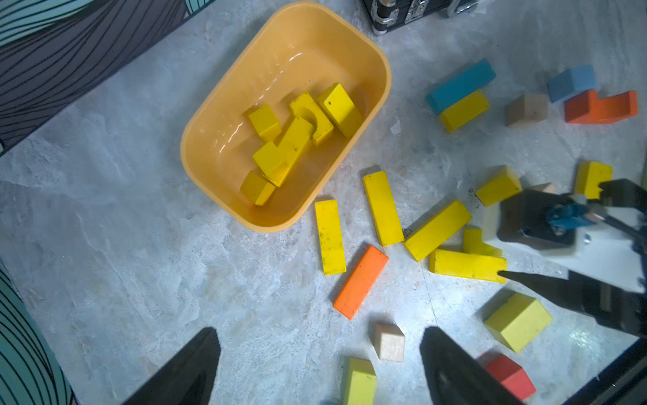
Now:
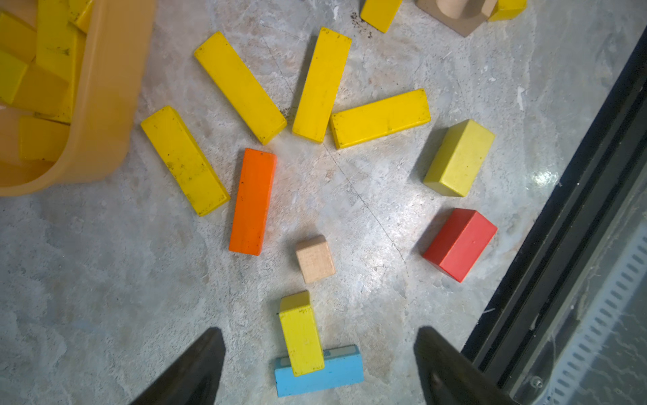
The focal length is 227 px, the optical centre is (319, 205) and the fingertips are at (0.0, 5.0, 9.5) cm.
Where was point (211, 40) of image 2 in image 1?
[378, 173]
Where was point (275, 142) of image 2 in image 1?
[388, 247]
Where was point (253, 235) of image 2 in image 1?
[353, 304]
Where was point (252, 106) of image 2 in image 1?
[386, 220]
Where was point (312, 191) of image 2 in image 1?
[400, 290]
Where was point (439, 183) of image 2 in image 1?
[500, 333]
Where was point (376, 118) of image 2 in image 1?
[466, 264]
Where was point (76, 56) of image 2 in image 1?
[299, 153]
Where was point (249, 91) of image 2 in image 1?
[388, 211]
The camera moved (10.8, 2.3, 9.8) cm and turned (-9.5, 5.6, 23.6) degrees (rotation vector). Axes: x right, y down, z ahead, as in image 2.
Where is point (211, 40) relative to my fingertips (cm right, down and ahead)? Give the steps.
Same point in image 1: (378, 173)
Lens distortion: small
Corrected for the turn = (378, 173) rotated by (9.5, -5.6, -23.6) degrees = (332, 118)
Shift in x = 332 - 211 = 121 px
Pixels from centre = 332 - 319 = 13 px
Depth = (focal length · move right - pixels from centre · move ahead) / shift = (227 · 10.8 - 13 · 9.8) / 121 = (2451.6 - 127.4) / 121 = 2324.2 / 121 = 19.2 cm
Right of the camera ≈ -9.1 cm
Down from the camera ≈ -13.1 cm
From the fingertips = (right, down, depth) - fingertips = (-9.1, -13.1, 19.2) - (0.0, 5.0, 9.5) = (-9.1, -18.1, 9.7) cm
Would closing now pinch that exact spot? no
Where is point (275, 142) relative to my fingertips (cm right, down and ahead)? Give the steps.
Same point in image 1: (388, 247)
Lens distortion: small
Corrected for the turn = (388, 247) rotated by (9.5, -5.6, -23.6) degrees = (368, 184)
Shift in x = 368 - 275 = 93 px
Pixels from centre = 368 - 319 = 49 px
Depth = (focal length · move right - pixels from centre · move ahead) / shift = (227 · 10.8 - 49 · 9.8) / 93 = (2451.6 - 480.2) / 93 = 1971.4 / 93 = 21.2 cm
Right of the camera ≈ -4.2 cm
Down from the camera ≈ -5.5 cm
From the fingertips = (right, down, depth) - fingertips = (-4.2, -5.5, 21.2) - (0.0, 5.0, 9.5) = (-4.2, -10.5, 11.7) cm
Would closing now pinch that exact spot? no
